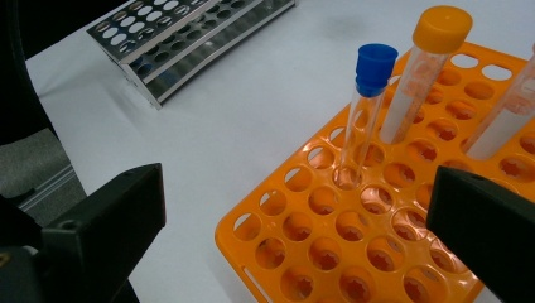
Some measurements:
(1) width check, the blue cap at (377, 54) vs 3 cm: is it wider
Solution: no
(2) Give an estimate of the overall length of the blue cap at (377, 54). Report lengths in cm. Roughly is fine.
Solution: 2
